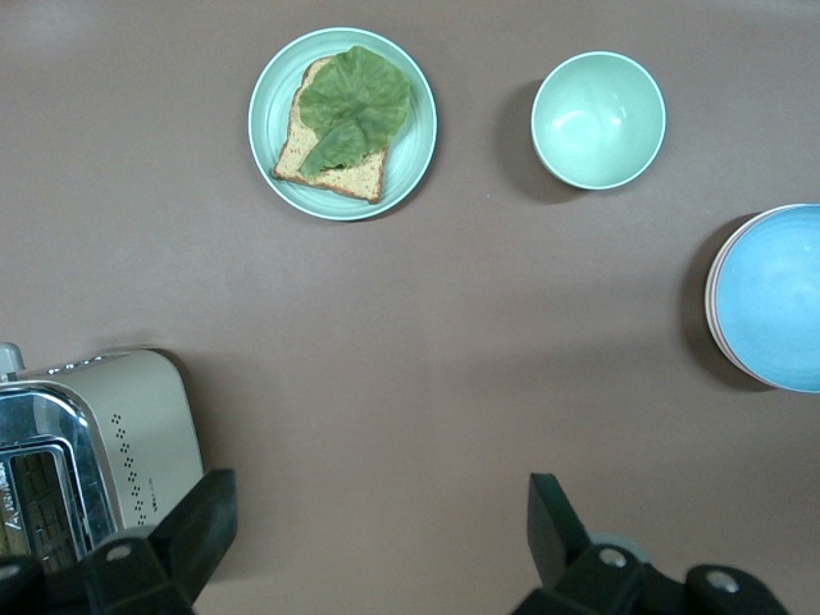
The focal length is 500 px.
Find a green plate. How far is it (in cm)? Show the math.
Location: (414, 144)
Edges: (342, 28), (342, 219)
Span in pixels = 219 - 28 = 191 px
Physical span ≈ 20.2 cm
Depth = focal length · physical span / span in pixels = 500 · 20.2 / 191 = 52.9 cm
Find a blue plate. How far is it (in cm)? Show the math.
Location: (764, 308)
Edges: (763, 213), (763, 381)
Span in pixels = 381 - 213 = 168 px
Physical span ≈ 18.2 cm
Depth = focal length · physical span / span in pixels = 500 · 18.2 / 168 = 54.2 cm
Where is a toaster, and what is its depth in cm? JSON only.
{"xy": [100, 458], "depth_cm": 39.6}
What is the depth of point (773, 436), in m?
0.572
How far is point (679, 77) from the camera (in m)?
0.541
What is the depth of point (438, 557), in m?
0.584
